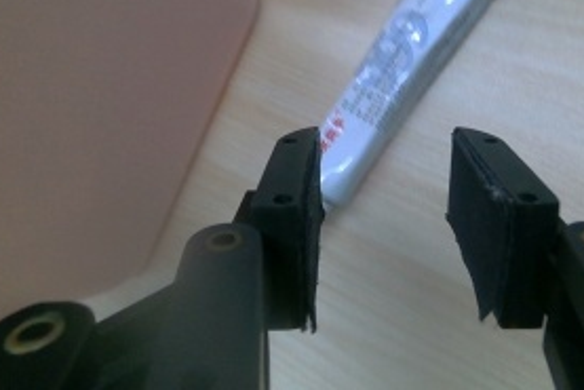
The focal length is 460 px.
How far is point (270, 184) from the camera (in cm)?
8.0
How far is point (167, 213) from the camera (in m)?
0.191
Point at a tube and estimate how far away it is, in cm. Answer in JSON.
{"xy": [416, 51], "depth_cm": 16.1}
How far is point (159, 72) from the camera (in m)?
0.156
